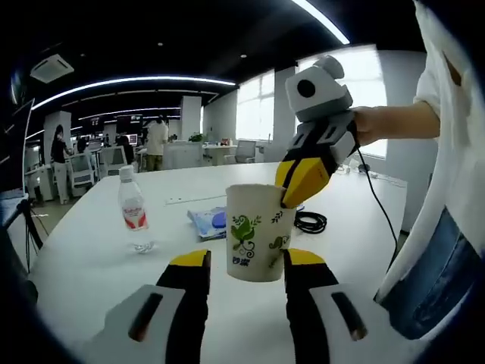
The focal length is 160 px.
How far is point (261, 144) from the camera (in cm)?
377.2
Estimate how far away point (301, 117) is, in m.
0.186
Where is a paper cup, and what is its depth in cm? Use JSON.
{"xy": [258, 225], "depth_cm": 12.2}
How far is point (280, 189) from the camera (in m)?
0.128
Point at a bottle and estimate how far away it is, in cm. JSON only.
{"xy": [130, 197], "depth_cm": 22.8}
